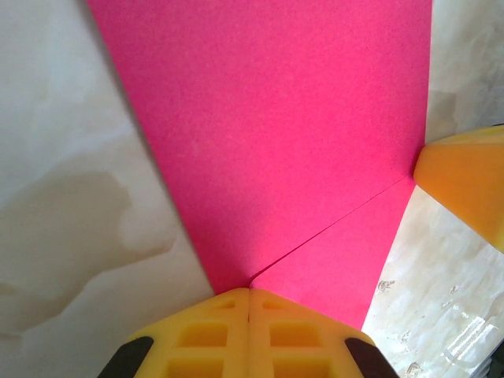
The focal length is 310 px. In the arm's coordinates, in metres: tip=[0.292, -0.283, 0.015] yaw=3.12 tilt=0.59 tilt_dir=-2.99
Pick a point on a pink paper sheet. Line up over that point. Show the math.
Pink paper sheet: pixel (280, 109)
Where the gripper would land: (246, 301)
Error right in the picture: about 0.009 m
Error up in the picture: about 0.056 m
Picture right, in the arm's axes = (cos(yaw), sin(yaw)) = (cos(3.12), sin(3.12)) = (-1.000, 0.022)
Picture up, in the arm's axes = (-sin(yaw), cos(yaw)) = (-0.022, -1.000)
Move = error right * picture right + error up * picture up = 0.009 * (-1.000, 0.022) + 0.056 * (-0.022, -1.000) = (-0.010, -0.056) m
New position = tip + move = (0.292, -0.283) + (-0.010, -0.056) = (0.282, -0.339) m
Length of the move = sqrt((-0.010)^2 + (-0.056)^2) = 0.057 m
Lined up already (within 0.02 m)? 0.057 >= 0.02, so no
